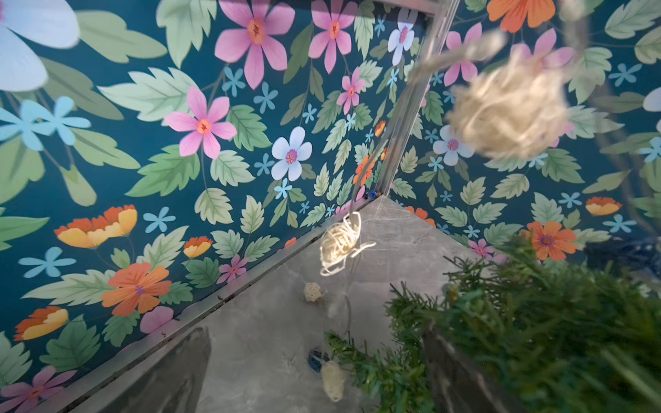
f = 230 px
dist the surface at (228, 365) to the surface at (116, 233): 21.0 cm
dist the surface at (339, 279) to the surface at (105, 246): 34.2 cm
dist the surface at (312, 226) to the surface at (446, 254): 31.3 cm
